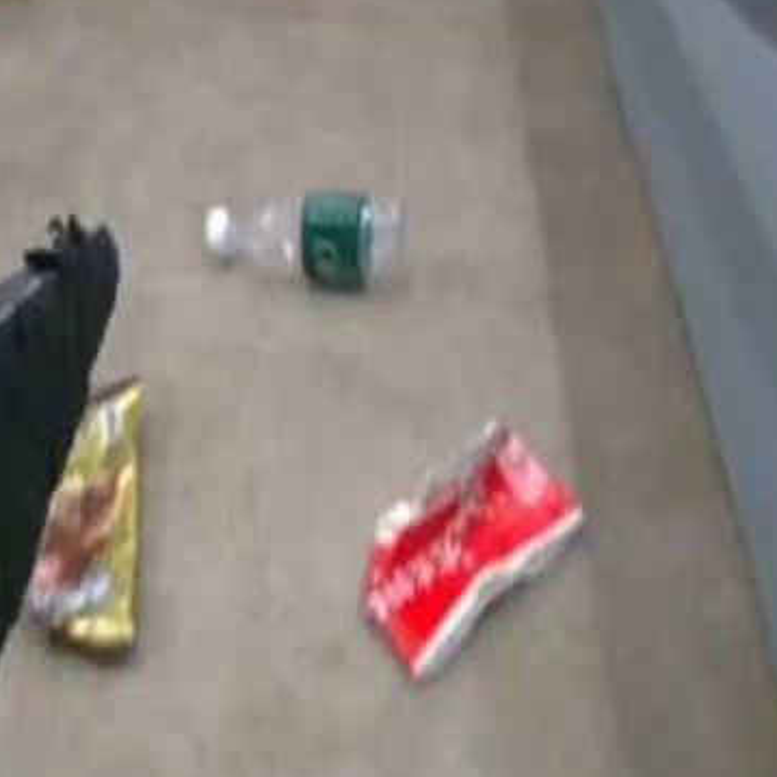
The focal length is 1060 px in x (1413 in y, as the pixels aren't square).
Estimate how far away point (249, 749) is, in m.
0.605
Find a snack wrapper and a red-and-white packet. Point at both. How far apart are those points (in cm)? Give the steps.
Snack wrapper: at (83, 587), depth ~ 66.6 cm
Red-and-white packet: at (494, 518), depth ~ 72.2 cm
Gap across the image ~ 26.4 cm
Depth gap = 72.2 - 66.6 = 5.6 cm
Straight-line distance = sqrt(gap across the image**2 + depth gap**2) = sqrt(26.4**2 + 5.6**2) = 27.0 cm
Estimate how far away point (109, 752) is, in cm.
59.6
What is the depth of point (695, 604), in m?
0.709
